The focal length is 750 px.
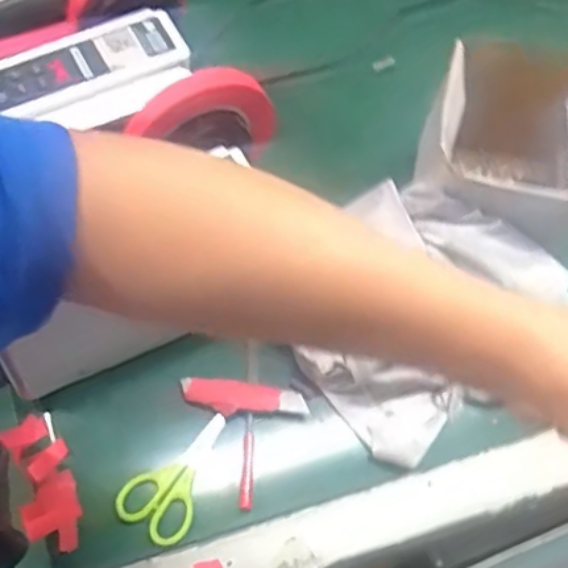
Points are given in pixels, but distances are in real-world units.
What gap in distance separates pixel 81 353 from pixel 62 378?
2.7cm

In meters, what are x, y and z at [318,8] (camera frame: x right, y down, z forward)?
(0.032, -0.270, 0.811)

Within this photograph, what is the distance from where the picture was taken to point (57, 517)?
1.794 feet

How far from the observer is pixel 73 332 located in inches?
22.33

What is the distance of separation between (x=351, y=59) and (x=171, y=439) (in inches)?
16.42

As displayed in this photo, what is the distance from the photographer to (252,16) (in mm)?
800

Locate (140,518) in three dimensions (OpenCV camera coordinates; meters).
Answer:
(-0.109, 0.177, 0.540)

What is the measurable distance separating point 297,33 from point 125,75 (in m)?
0.272

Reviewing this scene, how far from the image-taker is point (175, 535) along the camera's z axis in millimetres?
539

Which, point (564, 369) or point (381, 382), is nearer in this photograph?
point (564, 369)

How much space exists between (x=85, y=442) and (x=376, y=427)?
0.229m

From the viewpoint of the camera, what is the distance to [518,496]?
1.871 ft

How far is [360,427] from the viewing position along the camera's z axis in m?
0.588

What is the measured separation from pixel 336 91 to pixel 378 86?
0.041 meters

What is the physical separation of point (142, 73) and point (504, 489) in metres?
0.415

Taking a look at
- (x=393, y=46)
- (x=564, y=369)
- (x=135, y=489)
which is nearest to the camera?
(x=564, y=369)

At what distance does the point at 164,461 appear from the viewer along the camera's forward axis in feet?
1.857

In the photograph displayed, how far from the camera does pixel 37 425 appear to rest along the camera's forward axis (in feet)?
1.941

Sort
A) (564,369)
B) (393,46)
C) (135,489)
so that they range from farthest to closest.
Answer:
(393,46)
(135,489)
(564,369)

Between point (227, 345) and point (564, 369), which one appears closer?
point (564, 369)

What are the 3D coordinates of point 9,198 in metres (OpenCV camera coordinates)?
(-0.094, -0.028, 0.258)

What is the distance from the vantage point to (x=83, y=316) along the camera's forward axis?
1.849 feet

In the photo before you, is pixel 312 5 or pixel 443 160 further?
pixel 312 5
